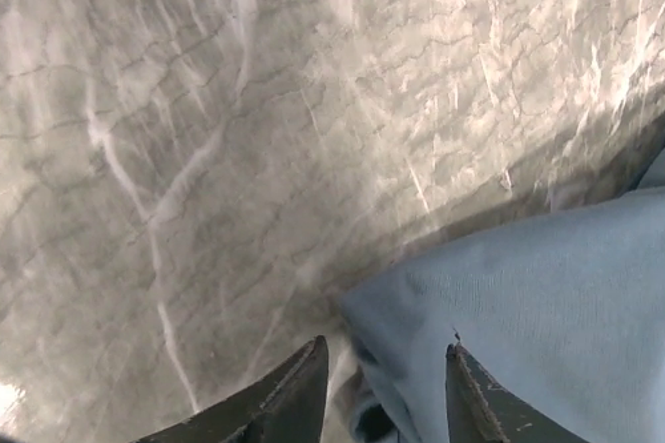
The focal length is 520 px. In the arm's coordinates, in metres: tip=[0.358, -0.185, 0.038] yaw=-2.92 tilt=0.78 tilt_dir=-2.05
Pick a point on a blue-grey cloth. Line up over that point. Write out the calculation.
Blue-grey cloth: pixel (637, 315)
Going straight down, the gripper lands at: (364, 339)
Gap right in the image ≈ 0.106 m
Gap up in the image ≈ -0.004 m
Image right, in the arm's axes = (cos(yaw), sin(yaw)) = (cos(-2.92), sin(-2.92)) = (-0.976, -0.220)
Image up, in the arm's axes = (-sin(yaw), cos(yaw)) = (0.220, -0.976)
Move = gap right × image right + gap up × image up = 0.106 × (-0.976, -0.220) + (-0.004) × (0.220, -0.976) = (-0.104, -0.019) m
New position = tip + move = (0.358, -0.185) + (-0.104, -0.019) = (0.254, -0.204) m
Length of the move = √((-0.104)² + (-0.019)²) = 0.106 m
Lined up to begin with (within 0.02 m)? 0.106 ≥ 0.02, so no
